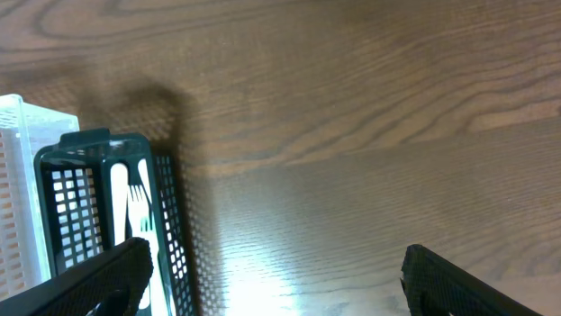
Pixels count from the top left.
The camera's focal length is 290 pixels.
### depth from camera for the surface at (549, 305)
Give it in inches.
13.6 inches

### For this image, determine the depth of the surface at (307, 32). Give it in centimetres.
36.0 centimetres

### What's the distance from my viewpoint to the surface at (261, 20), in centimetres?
36.3 centimetres

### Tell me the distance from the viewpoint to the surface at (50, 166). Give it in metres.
0.306 metres

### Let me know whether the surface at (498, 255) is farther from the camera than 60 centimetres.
no

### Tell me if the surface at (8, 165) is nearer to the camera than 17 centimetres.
no

